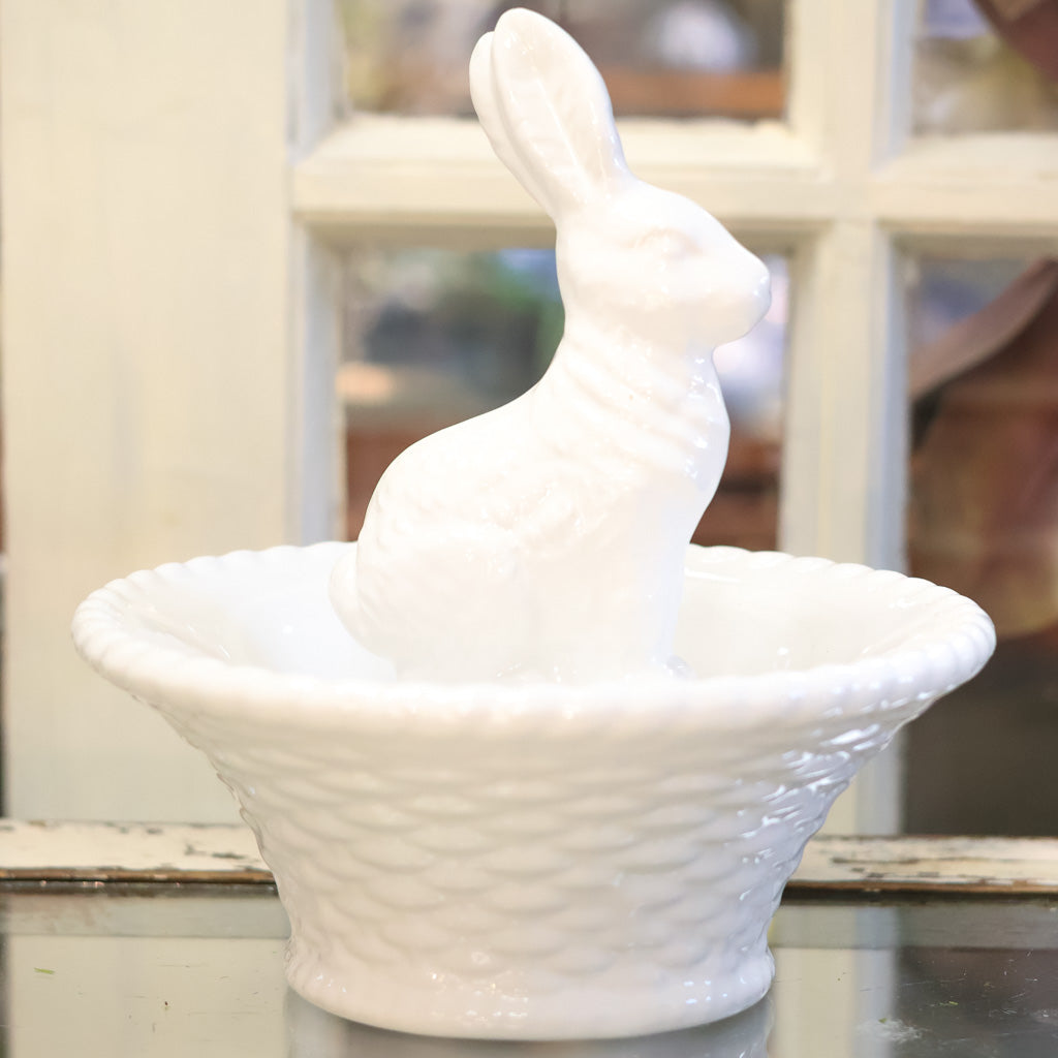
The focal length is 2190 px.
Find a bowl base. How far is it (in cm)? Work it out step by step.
Position in the image: (524, 1010)
Edges: (291, 985), (760, 998)
Apparent size = sqrt((760 - 291)^2 + (998 - 985)^2) = 469 px
Actual size ≈ 12.9 cm
Depth = focal length * actual size / apparent size = 2190 * 12.9 / 469 = 60.2 cm
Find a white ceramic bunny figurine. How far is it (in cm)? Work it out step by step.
Position in the image: (584, 438)
Edges: (510, 671), (595, 68)
Apparent size = sqrt((595 - 510)^2 + (671 - 68)^2) = 609 px
Actual size ≈ 17.7 cm
Depth = focal length * actual size / apparent size = 2190 * 17.7 / 609 = 63.7 cm
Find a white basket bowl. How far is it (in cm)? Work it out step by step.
Position in the image: (537, 785)
Edges: (99, 671), (982, 664)
Apparent size = sqrt((982 - 99)^2 + (671 - 664)^2) = 883 px
Actual size ≈ 23.6 cm
Depth = focal length * actual size / apparent size = 2190 * 23.6 / 883 = 58.5 cm
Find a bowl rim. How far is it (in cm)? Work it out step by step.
Position in the image: (535, 699)
Edges: (91, 661), (993, 649)
Apparent size = sqrt((993 - 91)^2 + (661 - 649)^2) = 902 px
Actual size ≈ 22.8 cm
Depth = focal length * actual size / apparent size = 2190 * 22.8 / 902 = 55.4 cm
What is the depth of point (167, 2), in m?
0.88
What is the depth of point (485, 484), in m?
0.64
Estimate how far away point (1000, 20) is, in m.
0.93
